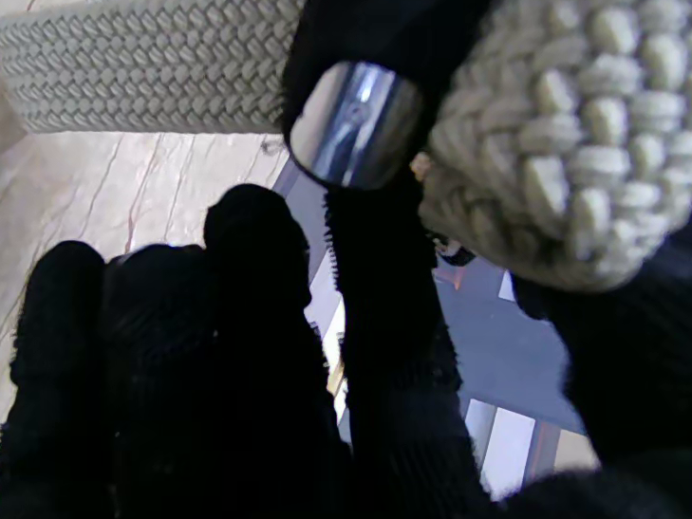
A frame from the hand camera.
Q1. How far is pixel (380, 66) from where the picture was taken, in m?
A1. 0.067

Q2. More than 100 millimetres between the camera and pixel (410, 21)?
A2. No

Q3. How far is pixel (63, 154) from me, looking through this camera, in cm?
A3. 24.2

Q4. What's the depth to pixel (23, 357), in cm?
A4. 9.2

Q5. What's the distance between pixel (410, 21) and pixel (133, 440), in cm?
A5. 7.4

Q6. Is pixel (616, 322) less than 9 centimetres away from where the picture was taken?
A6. Yes

